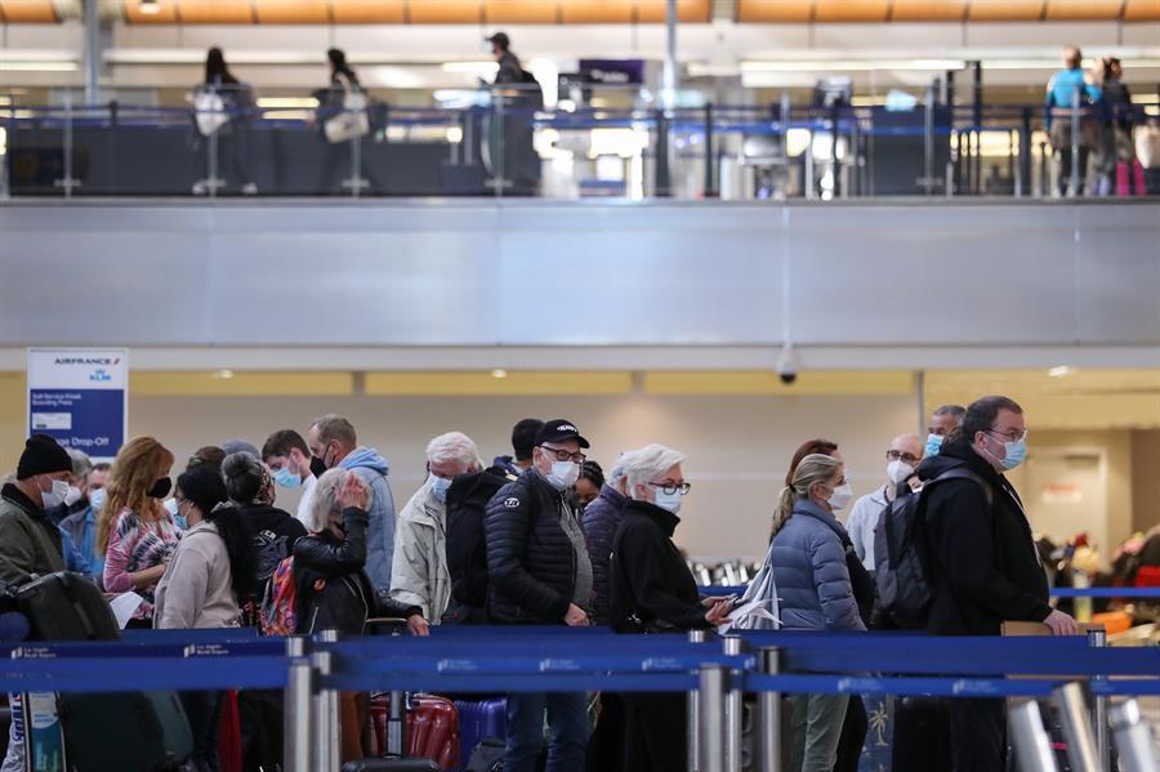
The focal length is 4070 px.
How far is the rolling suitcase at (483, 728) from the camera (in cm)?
1925.0
